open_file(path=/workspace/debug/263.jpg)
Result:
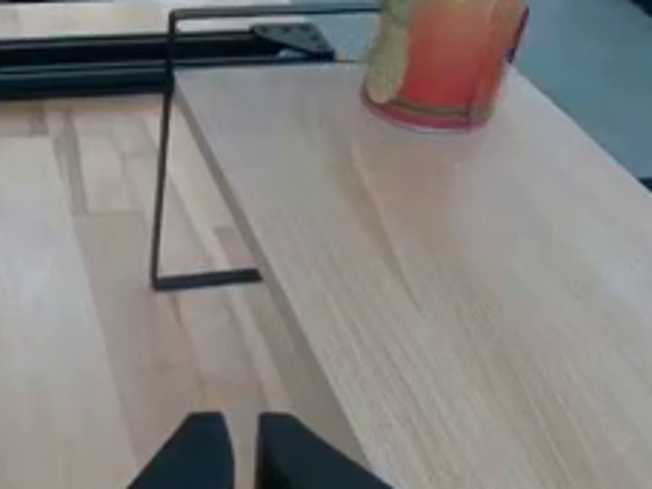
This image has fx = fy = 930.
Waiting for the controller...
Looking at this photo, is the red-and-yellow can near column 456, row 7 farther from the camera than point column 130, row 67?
No

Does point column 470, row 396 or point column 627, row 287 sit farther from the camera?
Point column 627, row 287

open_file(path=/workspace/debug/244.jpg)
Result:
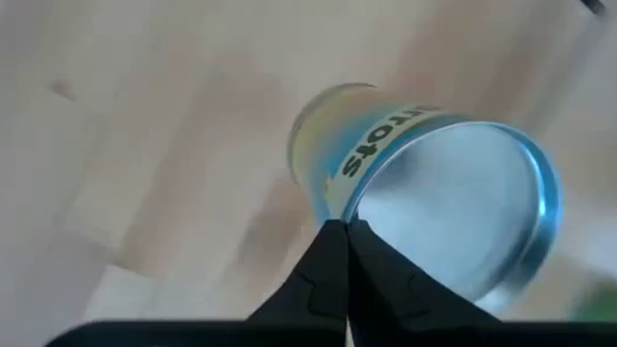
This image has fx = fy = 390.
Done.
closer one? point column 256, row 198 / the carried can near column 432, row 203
The carried can near column 432, row 203

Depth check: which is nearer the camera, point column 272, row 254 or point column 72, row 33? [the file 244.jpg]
Point column 72, row 33

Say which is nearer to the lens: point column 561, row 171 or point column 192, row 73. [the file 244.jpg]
Point column 192, row 73

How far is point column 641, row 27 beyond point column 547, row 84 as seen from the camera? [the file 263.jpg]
1.6 ft

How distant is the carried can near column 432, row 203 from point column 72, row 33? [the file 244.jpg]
0.9 ft

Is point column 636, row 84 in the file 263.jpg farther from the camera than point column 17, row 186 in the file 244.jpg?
Yes

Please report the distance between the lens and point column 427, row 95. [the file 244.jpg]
1.2 ft

